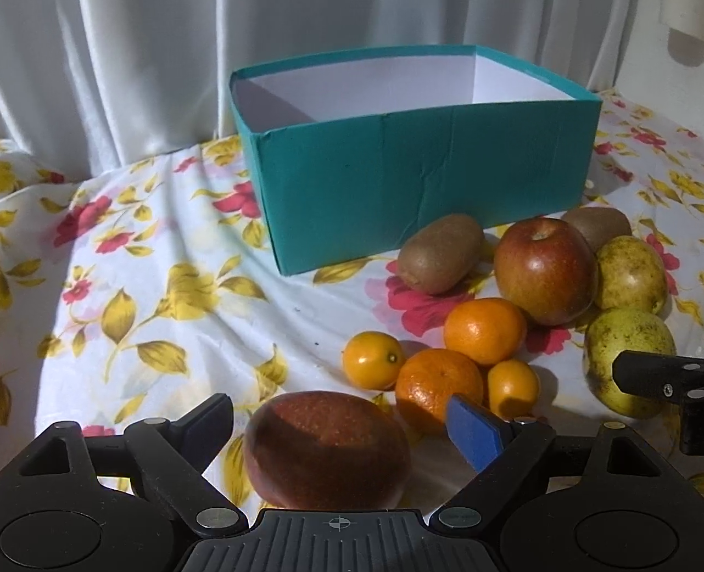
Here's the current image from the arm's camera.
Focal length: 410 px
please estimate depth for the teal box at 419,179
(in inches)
10.4 in.
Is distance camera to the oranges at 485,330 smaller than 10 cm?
No.
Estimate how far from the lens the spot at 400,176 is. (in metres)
0.258 m.
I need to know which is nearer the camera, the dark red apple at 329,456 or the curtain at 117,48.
The dark red apple.
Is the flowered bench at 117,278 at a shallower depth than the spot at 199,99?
Yes.
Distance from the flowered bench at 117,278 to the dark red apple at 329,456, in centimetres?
25.6 cm.
